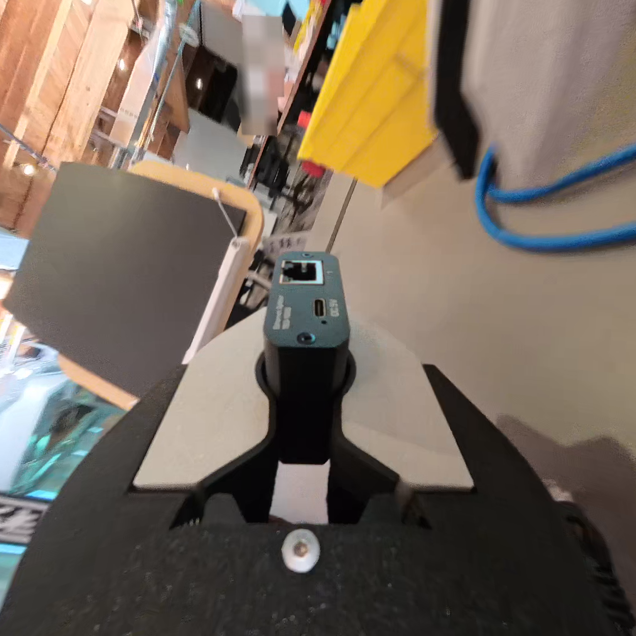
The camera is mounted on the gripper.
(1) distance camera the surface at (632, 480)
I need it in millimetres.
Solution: Approximately 99 mm
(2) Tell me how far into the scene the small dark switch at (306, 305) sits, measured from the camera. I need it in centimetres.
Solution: Approximately 8.3 cm
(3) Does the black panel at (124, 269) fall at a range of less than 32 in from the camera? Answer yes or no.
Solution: Yes
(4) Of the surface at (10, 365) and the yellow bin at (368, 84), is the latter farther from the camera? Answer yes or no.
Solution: No
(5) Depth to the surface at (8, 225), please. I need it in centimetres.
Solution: Approximately 398.7 cm
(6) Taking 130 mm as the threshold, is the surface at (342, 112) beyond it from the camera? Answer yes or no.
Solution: Yes
